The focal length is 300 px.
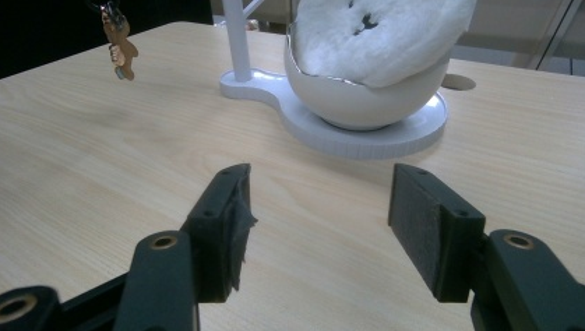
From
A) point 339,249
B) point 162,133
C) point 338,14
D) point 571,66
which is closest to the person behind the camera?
point 339,249

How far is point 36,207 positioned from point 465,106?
402 millimetres

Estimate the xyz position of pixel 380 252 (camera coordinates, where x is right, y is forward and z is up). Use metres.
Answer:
(0.055, 0.189, -0.054)

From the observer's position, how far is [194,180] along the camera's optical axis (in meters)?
0.244

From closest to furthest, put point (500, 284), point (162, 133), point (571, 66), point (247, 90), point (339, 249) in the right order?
point (500, 284) < point (339, 249) < point (162, 133) < point (247, 90) < point (571, 66)

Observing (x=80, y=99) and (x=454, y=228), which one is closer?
(x=454, y=228)

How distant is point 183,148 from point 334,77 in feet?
0.491

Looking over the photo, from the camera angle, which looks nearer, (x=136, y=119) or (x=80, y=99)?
(x=136, y=119)

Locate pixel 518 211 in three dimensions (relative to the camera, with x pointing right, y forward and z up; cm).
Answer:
(15.8, 21.1, -3.2)

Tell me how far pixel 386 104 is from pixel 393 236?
0.309 ft

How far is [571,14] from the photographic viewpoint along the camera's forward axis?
45.81 inches

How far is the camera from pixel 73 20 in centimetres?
73.4

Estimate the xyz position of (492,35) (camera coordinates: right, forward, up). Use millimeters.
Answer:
(877, 1323, 571)

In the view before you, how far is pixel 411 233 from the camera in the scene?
0.300ft

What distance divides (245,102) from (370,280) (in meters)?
0.238

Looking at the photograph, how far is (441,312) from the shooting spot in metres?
0.160

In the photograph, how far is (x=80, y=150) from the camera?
0.280 m

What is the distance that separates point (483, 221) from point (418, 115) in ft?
0.770

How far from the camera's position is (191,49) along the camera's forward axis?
48.4 centimetres

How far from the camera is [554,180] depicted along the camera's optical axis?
23.3cm

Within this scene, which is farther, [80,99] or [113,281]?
[80,99]

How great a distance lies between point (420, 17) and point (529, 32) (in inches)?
59.15

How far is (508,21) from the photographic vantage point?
1266mm
